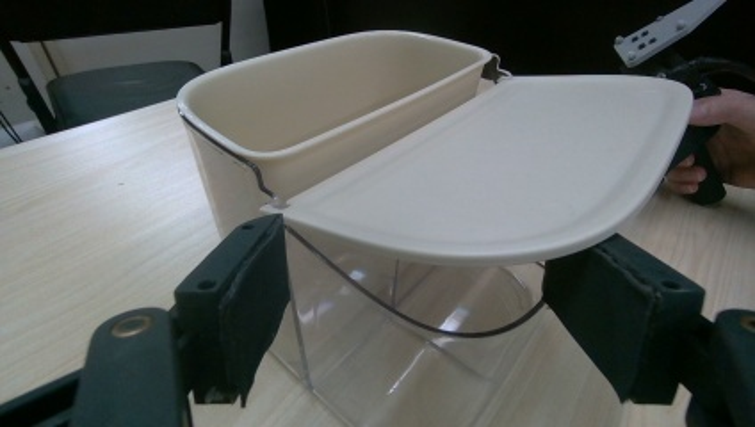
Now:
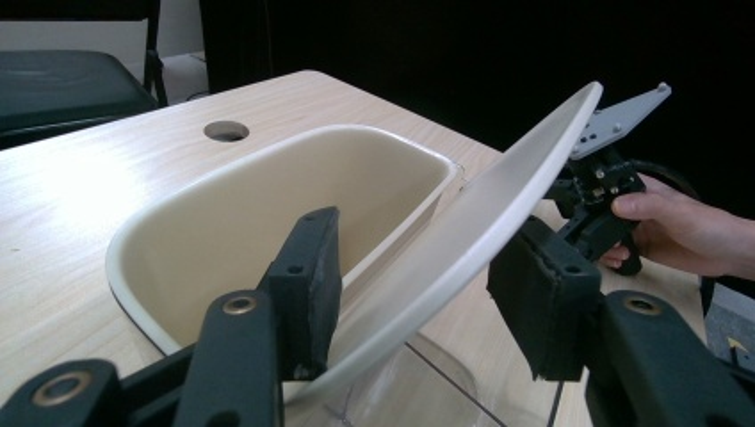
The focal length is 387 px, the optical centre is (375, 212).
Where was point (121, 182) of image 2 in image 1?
hidden
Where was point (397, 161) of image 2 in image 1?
[434, 58]
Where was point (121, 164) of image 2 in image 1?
hidden
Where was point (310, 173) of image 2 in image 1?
[353, 74]
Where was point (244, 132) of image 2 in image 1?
hidden
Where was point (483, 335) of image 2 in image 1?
hidden
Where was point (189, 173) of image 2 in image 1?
hidden
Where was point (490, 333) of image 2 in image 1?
hidden
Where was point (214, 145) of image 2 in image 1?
hidden
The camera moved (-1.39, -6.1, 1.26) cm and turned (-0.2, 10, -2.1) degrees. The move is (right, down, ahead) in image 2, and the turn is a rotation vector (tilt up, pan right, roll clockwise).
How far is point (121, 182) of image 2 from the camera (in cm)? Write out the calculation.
Match in image 1: hidden, so can't triangulate
Depth by eye ≈ 34.5 cm
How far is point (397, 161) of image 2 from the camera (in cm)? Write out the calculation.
Match in image 1: (434, 58)
Lens distortion: small
Corrected for the turn = (434, 58) rotated by (0.2, -10, 2.1) degrees = (372, 59)
Shift in y = 59 − 161 = -102 px
Pixels from centre = 59 − 212 = -153 px
Depth = (focal length × move down − pixels from centre × move ahead) / shift = (387 × (-6.1) − (-153) × 1.26) / (-102) = (-2360.7 − (-192.78)) / (-102) = -2167.92 / (-102) = 21.3 cm
